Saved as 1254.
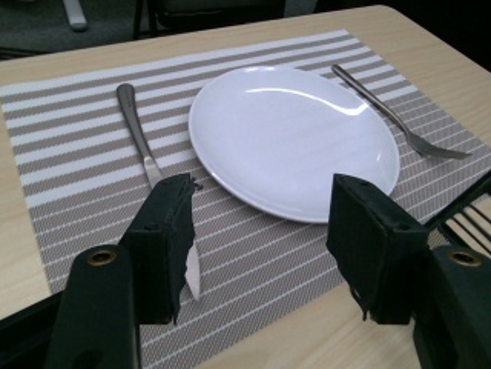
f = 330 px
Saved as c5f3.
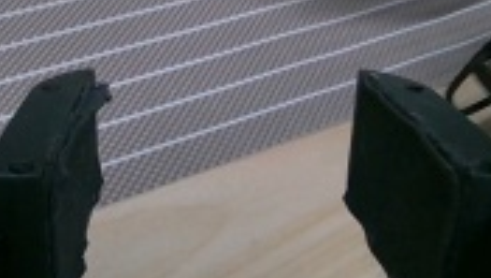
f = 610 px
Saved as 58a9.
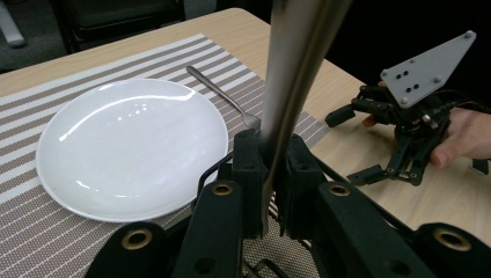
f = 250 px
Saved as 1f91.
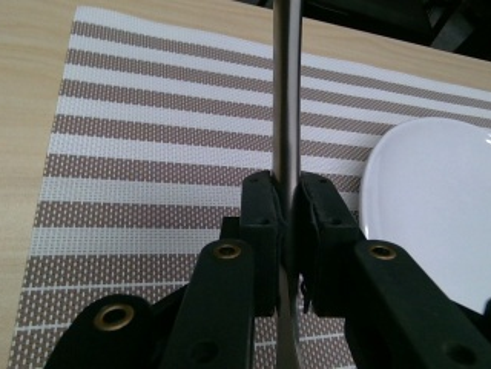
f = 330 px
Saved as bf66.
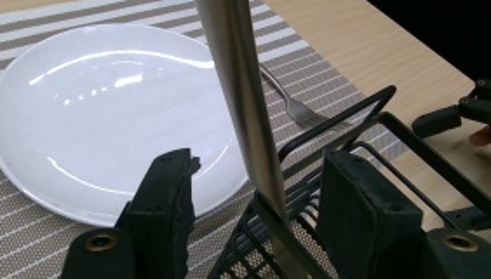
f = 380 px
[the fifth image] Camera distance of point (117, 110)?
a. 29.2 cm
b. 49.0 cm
a. 29.2 cm

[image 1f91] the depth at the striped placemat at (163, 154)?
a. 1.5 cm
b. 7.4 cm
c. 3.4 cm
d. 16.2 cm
d. 16.2 cm

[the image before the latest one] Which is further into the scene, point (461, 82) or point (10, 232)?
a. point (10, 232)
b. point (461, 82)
b. point (461, 82)

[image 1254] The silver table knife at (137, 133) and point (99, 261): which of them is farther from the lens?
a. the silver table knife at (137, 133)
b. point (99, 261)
a. the silver table knife at (137, 133)

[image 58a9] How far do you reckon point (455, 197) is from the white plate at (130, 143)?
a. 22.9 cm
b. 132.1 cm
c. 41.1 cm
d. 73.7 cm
c. 41.1 cm

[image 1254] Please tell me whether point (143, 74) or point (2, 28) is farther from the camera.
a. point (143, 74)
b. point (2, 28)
b. point (2, 28)

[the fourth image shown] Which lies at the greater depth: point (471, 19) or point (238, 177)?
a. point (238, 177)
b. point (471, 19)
b. point (471, 19)

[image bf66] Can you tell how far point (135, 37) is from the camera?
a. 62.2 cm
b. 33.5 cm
b. 33.5 cm

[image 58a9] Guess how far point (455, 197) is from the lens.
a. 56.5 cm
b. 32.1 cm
b. 32.1 cm

